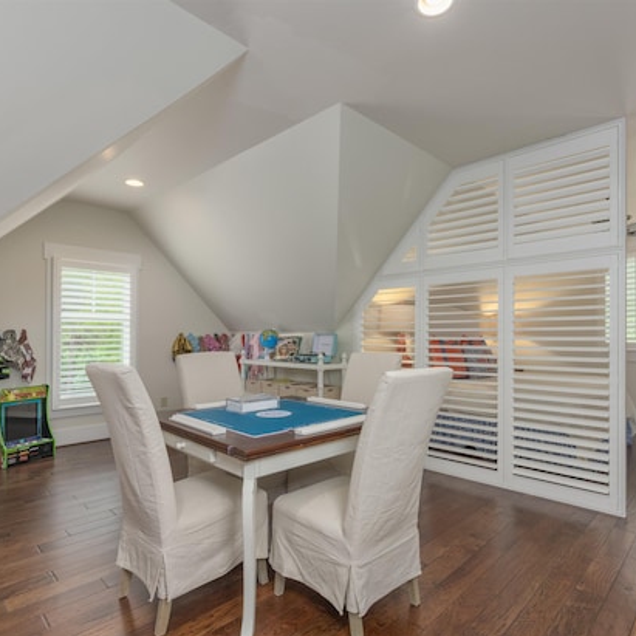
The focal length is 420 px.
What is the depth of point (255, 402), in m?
2.266
